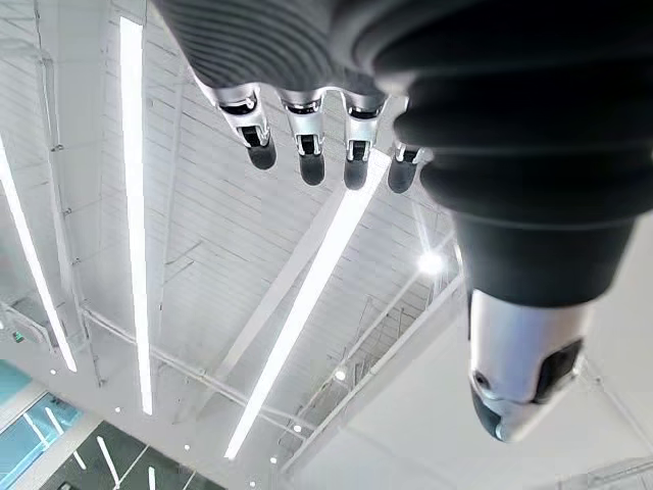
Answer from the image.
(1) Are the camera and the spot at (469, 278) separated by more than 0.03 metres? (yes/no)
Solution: Yes.
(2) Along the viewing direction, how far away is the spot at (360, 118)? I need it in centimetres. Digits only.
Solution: 15.4
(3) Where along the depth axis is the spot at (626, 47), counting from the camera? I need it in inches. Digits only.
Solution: 1.5
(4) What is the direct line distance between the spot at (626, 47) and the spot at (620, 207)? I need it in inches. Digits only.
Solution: 0.8
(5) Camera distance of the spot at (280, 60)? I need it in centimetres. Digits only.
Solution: 7.5
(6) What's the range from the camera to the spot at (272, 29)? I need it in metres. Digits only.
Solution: 0.067
